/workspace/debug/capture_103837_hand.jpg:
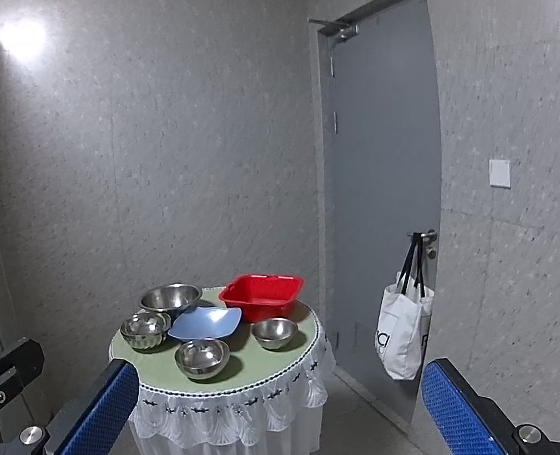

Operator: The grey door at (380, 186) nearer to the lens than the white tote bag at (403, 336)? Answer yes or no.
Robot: no
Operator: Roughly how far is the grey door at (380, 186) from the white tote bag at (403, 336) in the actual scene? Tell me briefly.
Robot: Around 0.73 m, point to point.
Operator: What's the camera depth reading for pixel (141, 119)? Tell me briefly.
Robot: The camera is 1.59 m from pixel (141, 119).
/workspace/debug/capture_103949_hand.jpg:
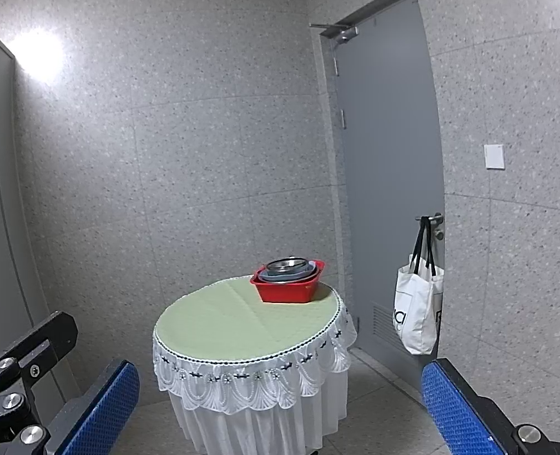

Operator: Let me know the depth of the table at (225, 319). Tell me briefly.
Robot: Estimated at 1.01 m.
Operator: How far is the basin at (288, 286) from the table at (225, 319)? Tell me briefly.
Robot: Close to 0.22 m.
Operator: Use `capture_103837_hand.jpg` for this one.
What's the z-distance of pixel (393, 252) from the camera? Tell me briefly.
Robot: It's about 1.60 m away.
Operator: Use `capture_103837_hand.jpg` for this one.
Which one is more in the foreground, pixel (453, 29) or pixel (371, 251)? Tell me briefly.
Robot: Pixel (453, 29) is in front.
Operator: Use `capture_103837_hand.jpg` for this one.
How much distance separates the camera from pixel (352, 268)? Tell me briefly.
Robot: About 1.94 m from the camera.
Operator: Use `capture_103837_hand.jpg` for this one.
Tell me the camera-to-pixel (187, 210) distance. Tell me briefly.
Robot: About 1.77 m.
